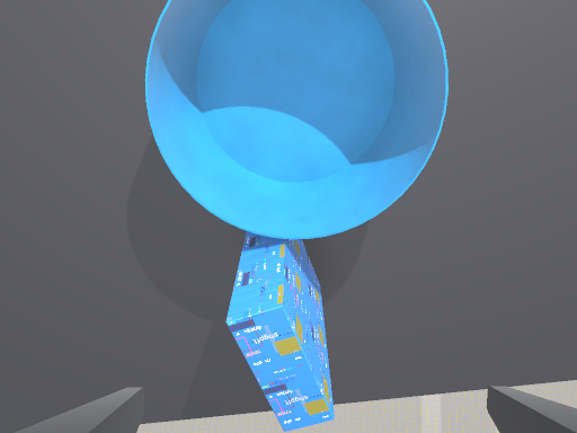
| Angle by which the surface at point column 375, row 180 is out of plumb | 9 deg |
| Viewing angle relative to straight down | 24 deg |
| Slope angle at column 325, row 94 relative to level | 0 deg |
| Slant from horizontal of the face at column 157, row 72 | 86 deg |
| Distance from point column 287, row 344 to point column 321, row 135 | 7.6 in |
